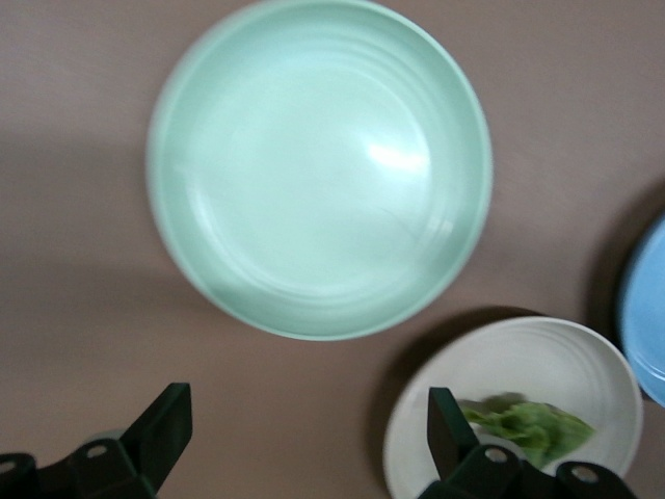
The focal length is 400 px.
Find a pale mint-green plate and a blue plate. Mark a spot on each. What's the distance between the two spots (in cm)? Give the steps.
Pale mint-green plate: at (319, 151), depth ≈ 24.9 cm
Blue plate: at (642, 290), depth ≈ 29.2 cm
Difference in the image plane ≈ 25.1 cm
Depth difference = 29.2 - 24.9 = 4.3 cm
Straight-line distance = √(difference in the image plane² + depth difference²) = √(25.1² + 4.3²) = 25.5 cm
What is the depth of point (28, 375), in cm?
26.5
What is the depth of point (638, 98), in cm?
27.0
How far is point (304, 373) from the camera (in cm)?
28.8
